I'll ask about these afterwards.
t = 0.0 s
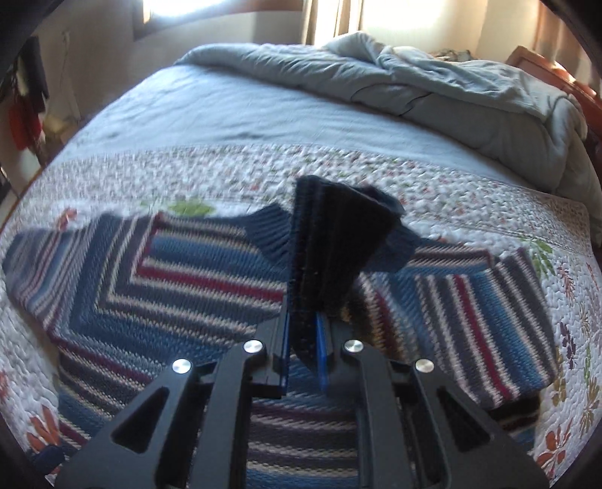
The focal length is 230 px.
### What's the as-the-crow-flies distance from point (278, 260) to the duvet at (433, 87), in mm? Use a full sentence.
The estimated distance from the duvet at (433, 87) to point (278, 260) is 554 mm.

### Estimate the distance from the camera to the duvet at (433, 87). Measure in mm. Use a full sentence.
Judging by eye, the duvet at (433, 87) is 392 mm from the camera.

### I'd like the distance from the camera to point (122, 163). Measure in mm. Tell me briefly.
Point (122, 163) has a depth from the camera of 336 mm.

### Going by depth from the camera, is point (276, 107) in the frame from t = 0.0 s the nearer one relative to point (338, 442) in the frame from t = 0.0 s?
no

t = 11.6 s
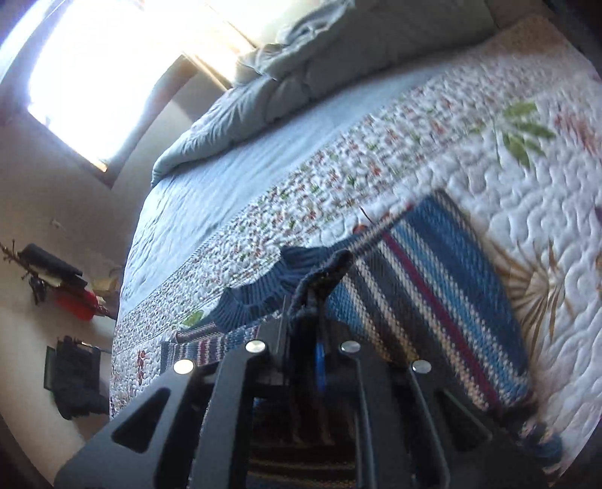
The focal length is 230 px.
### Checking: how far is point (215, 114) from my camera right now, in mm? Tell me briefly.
The range from the camera to point (215, 114) is 754 mm.

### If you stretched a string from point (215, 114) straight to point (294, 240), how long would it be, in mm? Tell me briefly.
Going straight from point (215, 114) to point (294, 240) covers 763 mm.

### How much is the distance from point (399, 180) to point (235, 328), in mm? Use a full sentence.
The real-world distance between point (399, 180) and point (235, 328) is approximately 264 mm.

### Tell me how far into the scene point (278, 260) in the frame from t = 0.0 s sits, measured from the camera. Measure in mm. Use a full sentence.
Point (278, 260) in the frame from t = 0.0 s is at a depth of 217 mm.

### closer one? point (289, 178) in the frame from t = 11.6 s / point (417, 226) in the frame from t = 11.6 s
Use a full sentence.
Measured from the camera, the closer of point (289, 178) in the frame from t = 11.6 s and point (417, 226) in the frame from t = 11.6 s is point (417, 226) in the frame from t = 11.6 s.

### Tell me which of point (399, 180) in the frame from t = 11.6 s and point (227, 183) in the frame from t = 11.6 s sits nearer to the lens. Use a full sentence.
The nearer to the camera, of point (399, 180) in the frame from t = 11.6 s and point (227, 183) in the frame from t = 11.6 s, is point (399, 180) in the frame from t = 11.6 s.

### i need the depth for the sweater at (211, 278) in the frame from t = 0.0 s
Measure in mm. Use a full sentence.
In camera coordinates, the sweater at (211, 278) in the frame from t = 0.0 s has a depth of 197 mm.

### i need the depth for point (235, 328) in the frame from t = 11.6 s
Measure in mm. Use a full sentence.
The estimated depth of point (235, 328) in the frame from t = 11.6 s from the camera is 276 mm.

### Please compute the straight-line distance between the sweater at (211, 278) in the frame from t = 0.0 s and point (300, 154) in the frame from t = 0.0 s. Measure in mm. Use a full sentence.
The vector from the sweater at (211, 278) in the frame from t = 0.0 s to point (300, 154) in the frame from t = 0.0 s has a length of 249 mm.

